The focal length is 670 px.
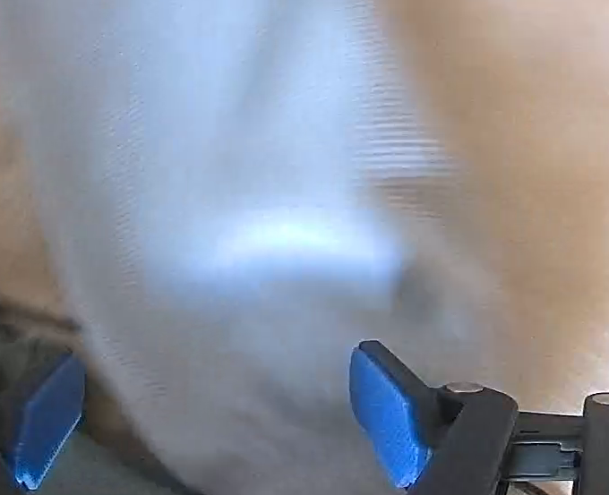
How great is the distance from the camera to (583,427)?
3.37 inches

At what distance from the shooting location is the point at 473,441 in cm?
8.2

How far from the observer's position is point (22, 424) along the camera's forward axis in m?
0.09

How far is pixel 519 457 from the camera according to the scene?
3.38 inches

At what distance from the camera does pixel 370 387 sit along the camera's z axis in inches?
4.37
